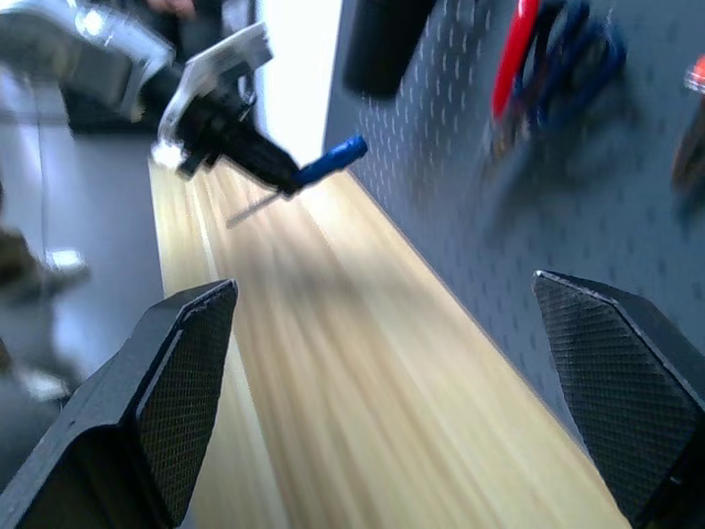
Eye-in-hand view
Order the spot at pixel column 318, row 384 and the spot at pixel column 258, row 492 by distance to the camera: which is closest?
spot at pixel column 258, row 492

Order the spot at pixel column 405, row 293 and the spot at pixel column 562, row 341 by distance to the camera: which is closest?
spot at pixel column 562, row 341

Order the spot at pixel column 210, row 414 and the spot at pixel column 643, row 234 by distance to the camera: which is closest?
spot at pixel column 210, row 414

Find the real distance, not the image one, between the spot at pixel column 643, row 234 and the spot at pixel column 678, row 430. Give it in inches.
10.1

I want to know how far the spot at pixel column 210, row 414 is from the spot at pixel column 258, row 492. Give it in inches.
8.9

